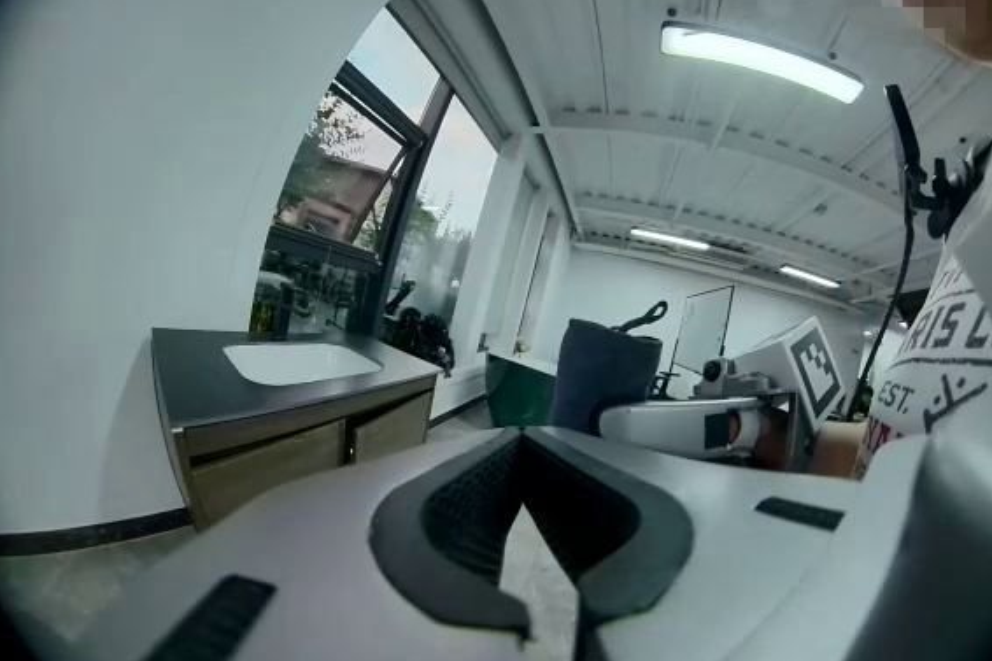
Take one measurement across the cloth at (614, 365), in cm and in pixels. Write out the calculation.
Real size ≈ 5.9 cm
Endpoints: (558, 357), (657, 372)
Size in pixels = sqrt((657 - 558)^2 + (372 - 357)^2) = 100 px
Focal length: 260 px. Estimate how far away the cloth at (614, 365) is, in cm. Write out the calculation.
Depth = focal length * real size / size in pixels = 260 * 5.9 / 100 = 15.3 cm
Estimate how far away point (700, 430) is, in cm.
12.0
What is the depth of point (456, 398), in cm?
219.8
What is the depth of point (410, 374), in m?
0.854
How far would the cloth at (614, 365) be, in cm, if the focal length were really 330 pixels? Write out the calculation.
Depth = focal length * real size / size in pixels = 330 * 5.9 / 100 = 19.5 cm
